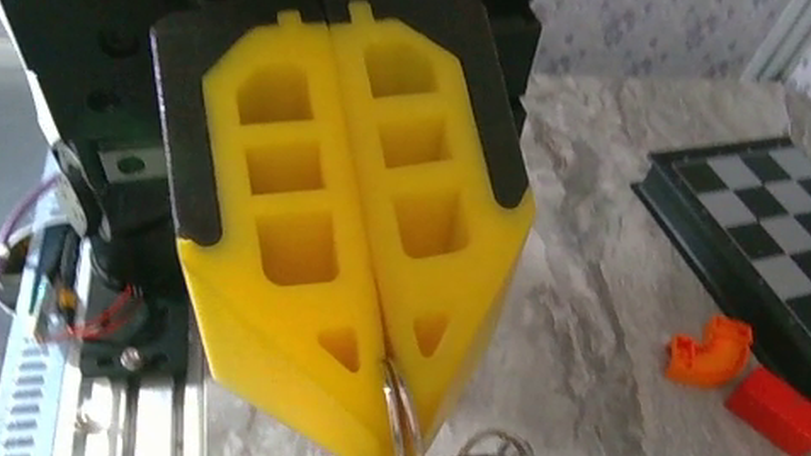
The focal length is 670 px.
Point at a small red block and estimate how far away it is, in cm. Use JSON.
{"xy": [765, 400], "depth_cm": 47.8}
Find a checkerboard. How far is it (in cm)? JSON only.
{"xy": [788, 254], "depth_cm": 56.5}
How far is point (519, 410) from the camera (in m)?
0.478
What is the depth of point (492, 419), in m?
0.470
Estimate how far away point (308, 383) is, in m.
0.086
